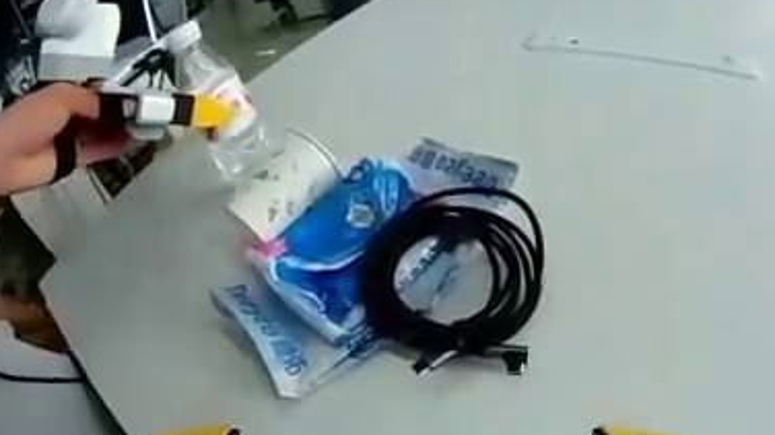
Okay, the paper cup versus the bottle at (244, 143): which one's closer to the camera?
The paper cup
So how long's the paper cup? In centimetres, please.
8.3 cm
